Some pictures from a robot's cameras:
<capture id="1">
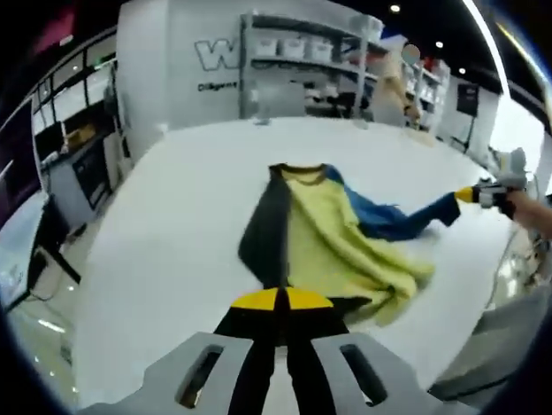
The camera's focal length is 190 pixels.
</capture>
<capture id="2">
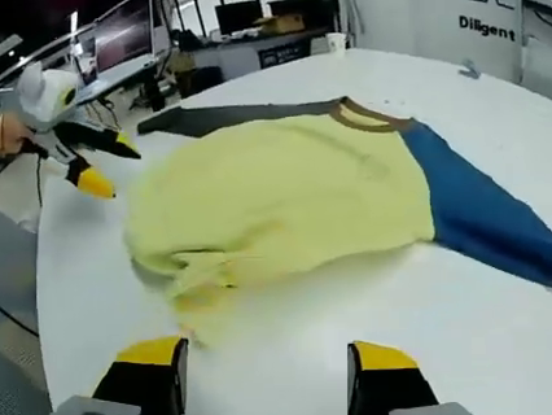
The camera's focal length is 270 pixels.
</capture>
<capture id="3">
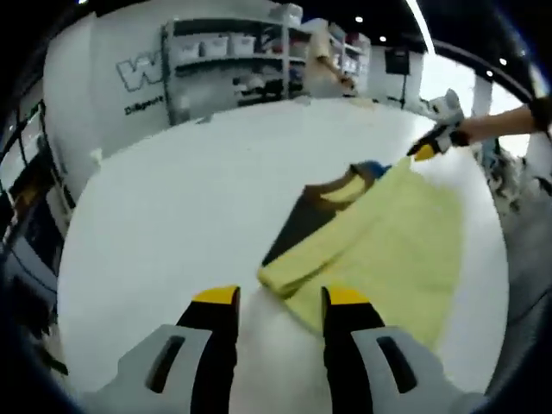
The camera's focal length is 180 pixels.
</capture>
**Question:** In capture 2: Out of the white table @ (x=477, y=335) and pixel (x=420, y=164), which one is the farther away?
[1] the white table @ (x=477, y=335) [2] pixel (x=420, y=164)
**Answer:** 2

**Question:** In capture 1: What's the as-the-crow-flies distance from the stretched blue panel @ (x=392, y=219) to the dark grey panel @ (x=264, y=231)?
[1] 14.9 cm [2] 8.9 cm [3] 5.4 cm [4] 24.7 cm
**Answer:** 4

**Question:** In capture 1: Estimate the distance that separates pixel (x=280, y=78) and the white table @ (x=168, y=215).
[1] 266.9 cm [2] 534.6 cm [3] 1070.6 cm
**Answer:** 1

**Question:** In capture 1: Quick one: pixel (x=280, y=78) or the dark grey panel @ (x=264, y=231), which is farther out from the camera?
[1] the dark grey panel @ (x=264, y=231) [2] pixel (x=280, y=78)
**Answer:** 2

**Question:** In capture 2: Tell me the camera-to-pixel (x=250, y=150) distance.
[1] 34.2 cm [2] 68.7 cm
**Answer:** 1

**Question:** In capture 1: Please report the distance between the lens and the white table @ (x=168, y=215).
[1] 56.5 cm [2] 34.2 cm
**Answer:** 2

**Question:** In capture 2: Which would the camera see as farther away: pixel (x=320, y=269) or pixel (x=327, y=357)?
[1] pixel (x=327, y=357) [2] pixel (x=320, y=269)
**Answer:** 2

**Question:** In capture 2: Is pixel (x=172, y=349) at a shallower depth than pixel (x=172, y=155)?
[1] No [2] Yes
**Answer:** 2

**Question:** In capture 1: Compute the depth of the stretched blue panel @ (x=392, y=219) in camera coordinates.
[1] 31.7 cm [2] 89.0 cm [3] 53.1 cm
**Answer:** 1

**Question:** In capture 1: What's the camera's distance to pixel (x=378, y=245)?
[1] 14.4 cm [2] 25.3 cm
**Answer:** 2

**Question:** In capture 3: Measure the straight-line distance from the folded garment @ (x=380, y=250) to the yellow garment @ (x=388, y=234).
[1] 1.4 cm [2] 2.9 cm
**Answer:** 2

